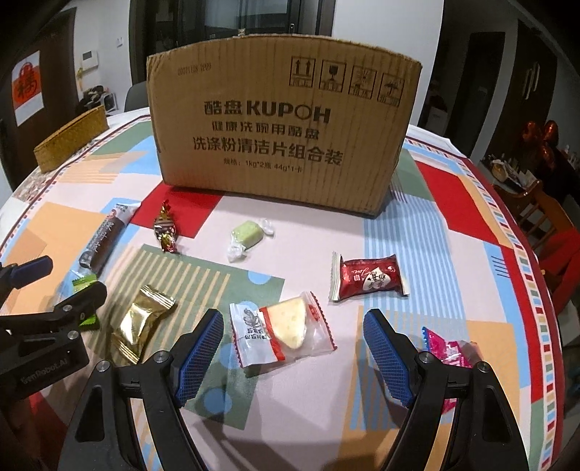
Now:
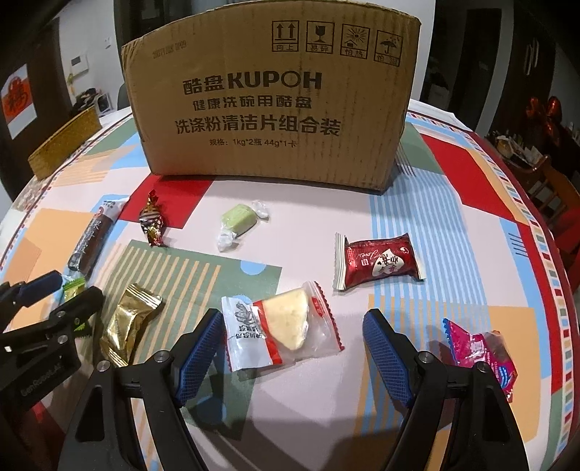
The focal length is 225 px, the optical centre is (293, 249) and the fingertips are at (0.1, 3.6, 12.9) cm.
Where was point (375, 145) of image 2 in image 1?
[371, 175]
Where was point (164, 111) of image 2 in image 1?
[183, 127]
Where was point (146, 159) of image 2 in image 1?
[160, 168]
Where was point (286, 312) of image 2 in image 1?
[287, 317]
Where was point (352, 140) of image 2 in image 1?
[351, 169]
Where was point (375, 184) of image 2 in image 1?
[369, 209]
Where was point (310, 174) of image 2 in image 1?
[312, 197]
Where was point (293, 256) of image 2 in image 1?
[295, 270]
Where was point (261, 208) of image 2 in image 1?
[267, 226]
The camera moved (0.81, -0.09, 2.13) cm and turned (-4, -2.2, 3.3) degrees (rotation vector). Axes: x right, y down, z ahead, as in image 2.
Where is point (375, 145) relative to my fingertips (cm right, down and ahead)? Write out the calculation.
Same point in image 1: (371, 175)
Lens distortion: too large to triangulate
Depth by eye ≈ 14.5 cm
Right of the camera ≈ 6.1 cm
Down from the camera ≈ -7.7 cm
From the fingertips = (right, down, depth) - fingertips = (6.1, -7.7, 14.5) - (0.1, 3.6, 12.9) = (6.0, -11.3, 1.6) cm
Between the fingers? no
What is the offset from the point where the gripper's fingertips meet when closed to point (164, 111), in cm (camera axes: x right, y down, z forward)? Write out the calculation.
Same point in image 1: (183, 127)
Lens distortion: too large to triangulate
Depth by eye ≈ 13.8 cm
Right of the camera ≈ -10.8 cm
Down from the camera ≈ -11.5 cm
From the fingertips = (right, down, depth) - fingertips = (-10.8, -11.5, 13.8) - (0.1, 3.6, 12.9) = (-10.9, -15.1, 0.9) cm
Between the fingers? no
